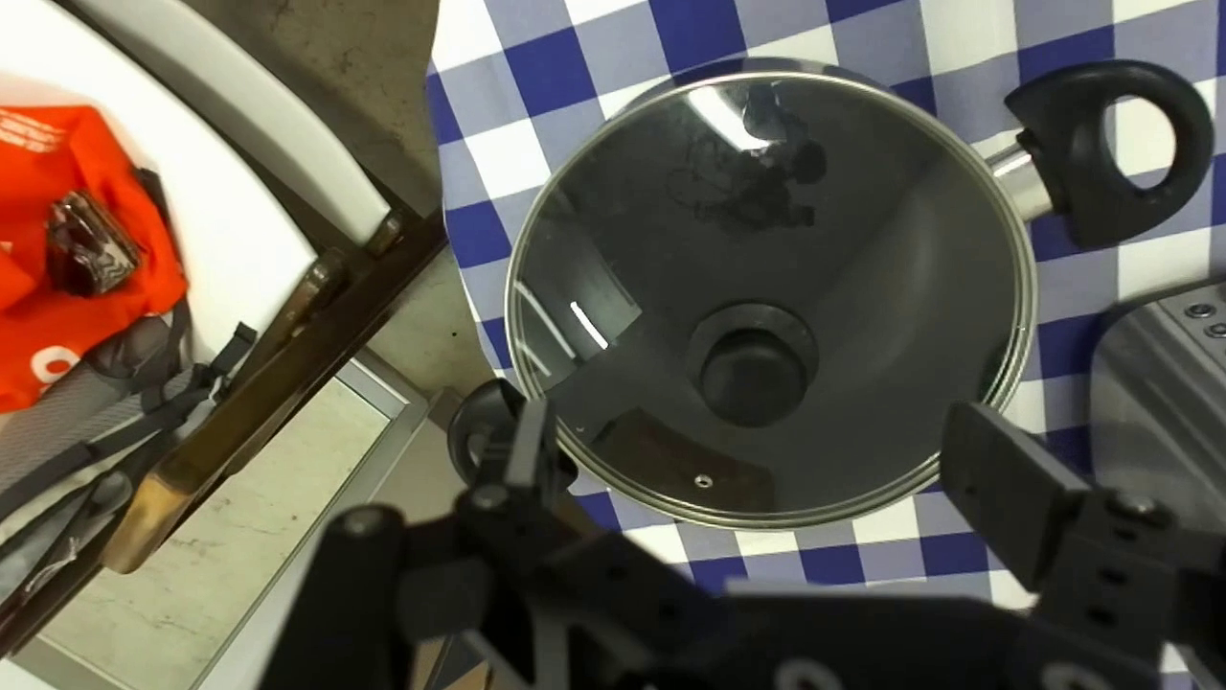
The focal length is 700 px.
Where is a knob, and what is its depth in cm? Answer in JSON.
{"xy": [753, 379], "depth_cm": 30.9}
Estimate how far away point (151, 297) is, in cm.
76.1
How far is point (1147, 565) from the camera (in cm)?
9.4
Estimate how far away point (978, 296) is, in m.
0.314
